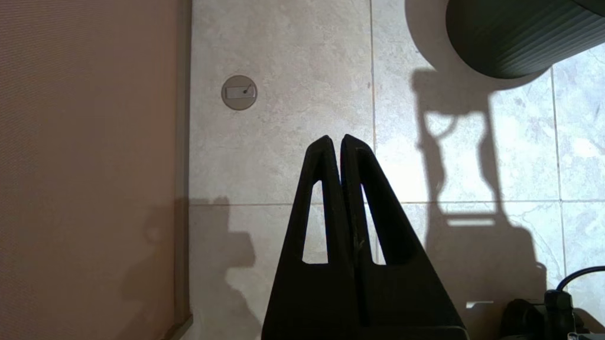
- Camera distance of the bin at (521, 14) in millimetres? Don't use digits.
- Four hundred sixty-five millimetres
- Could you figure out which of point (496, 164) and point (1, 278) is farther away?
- Point (496, 164)
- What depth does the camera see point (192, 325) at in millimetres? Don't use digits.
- Six hundred four millimetres
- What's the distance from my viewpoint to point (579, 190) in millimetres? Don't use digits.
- Six hundred twenty-nine millimetres
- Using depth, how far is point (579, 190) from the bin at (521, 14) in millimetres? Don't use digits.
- Three hundred thirty-six millimetres
